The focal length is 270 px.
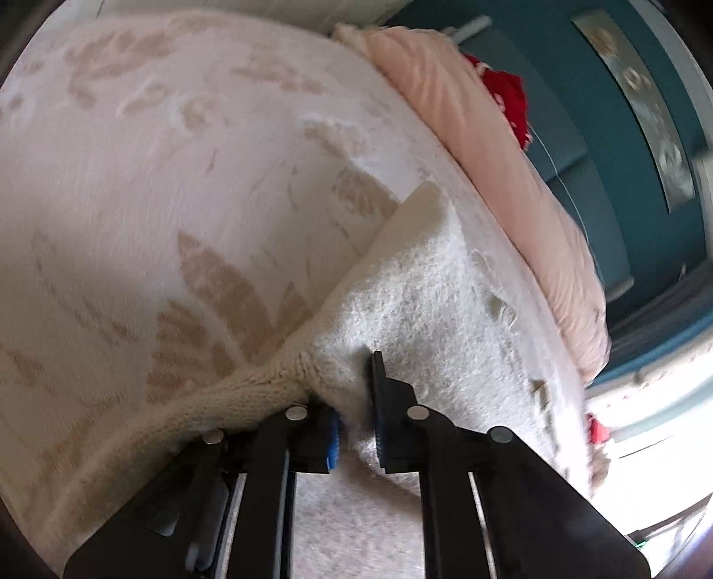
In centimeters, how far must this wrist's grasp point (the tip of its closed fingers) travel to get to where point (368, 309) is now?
2.6

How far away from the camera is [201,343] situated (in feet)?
0.254

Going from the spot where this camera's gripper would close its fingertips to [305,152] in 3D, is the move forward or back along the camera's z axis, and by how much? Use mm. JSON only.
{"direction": "forward", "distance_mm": 25}

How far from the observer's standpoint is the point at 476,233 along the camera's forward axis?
348 millimetres

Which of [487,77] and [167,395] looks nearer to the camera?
[167,395]

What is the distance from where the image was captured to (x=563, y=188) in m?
1.089

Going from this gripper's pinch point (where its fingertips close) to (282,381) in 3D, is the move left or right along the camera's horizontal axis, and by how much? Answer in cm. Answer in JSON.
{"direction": "left", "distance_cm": 2.4}

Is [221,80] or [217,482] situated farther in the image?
[221,80]

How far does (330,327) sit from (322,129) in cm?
15.5

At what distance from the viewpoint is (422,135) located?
0.396m

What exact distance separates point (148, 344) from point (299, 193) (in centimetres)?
10.5

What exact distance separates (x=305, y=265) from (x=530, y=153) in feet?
4.923

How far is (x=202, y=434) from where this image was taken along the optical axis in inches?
2.48

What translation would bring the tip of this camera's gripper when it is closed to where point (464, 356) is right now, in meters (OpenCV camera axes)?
(0.082, 0.014, 0.056)

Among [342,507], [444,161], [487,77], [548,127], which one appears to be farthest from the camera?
[548,127]

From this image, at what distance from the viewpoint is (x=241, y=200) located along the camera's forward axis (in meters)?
0.109

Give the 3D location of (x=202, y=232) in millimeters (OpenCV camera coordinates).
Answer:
(-58, -22, 91)

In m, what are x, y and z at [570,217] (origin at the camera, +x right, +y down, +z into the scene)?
(0.933, -0.317, 0.876)

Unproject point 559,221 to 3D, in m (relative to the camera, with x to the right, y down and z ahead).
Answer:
(0.604, -0.204, 0.620)

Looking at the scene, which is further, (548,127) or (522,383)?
(548,127)

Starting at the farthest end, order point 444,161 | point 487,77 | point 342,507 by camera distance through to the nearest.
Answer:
point 487,77, point 444,161, point 342,507

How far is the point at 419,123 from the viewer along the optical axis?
0.433 m

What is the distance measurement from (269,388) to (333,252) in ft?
0.253

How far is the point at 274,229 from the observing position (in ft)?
0.382

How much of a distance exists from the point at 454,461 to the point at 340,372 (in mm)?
54

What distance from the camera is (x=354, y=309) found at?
125 mm

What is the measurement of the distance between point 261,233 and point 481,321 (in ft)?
0.661
